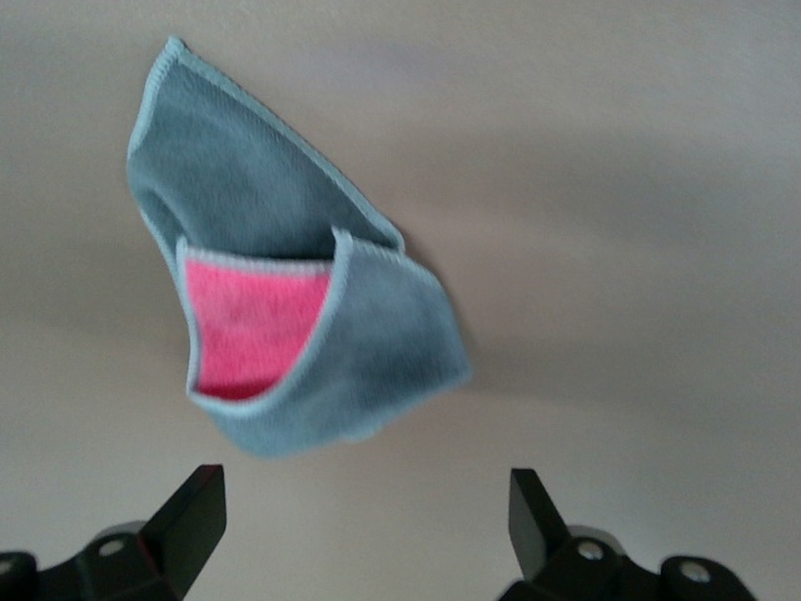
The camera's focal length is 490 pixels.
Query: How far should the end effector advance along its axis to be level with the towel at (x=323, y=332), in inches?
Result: In the gripper's forward direction, the gap from the tips to the towel at (x=323, y=332) measures 1.4 inches.
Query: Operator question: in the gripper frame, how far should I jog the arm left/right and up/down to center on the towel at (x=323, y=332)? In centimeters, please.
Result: Aligning the claw with the towel at (x=323, y=332) in the tool frame takes 2.1 centimeters to the left and 4.4 centimeters up.
